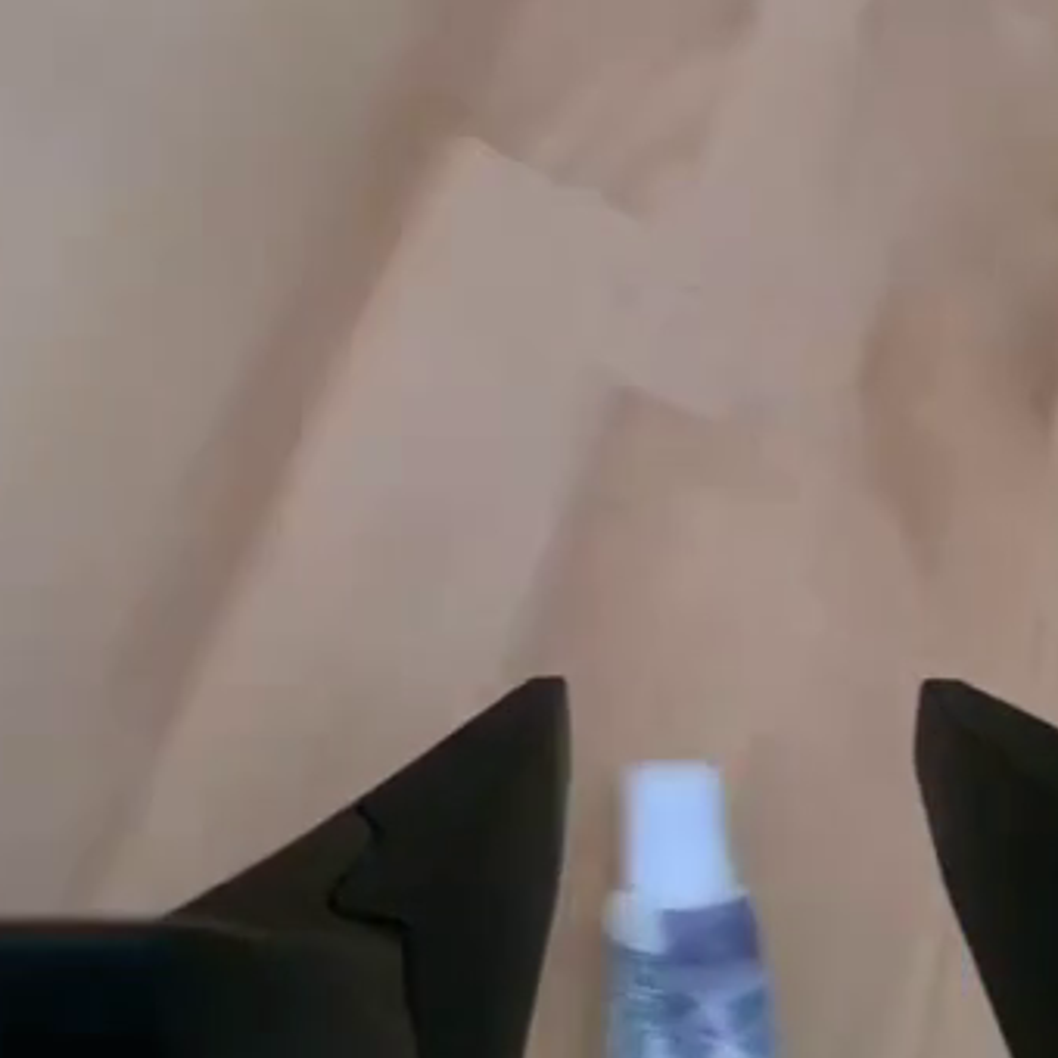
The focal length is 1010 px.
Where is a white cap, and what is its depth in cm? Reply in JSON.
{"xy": [673, 807], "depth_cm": 16.4}
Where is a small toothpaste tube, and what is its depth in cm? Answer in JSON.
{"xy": [689, 972], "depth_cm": 15.9}
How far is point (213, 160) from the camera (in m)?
0.18
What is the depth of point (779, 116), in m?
0.22
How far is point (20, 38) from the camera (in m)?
0.17
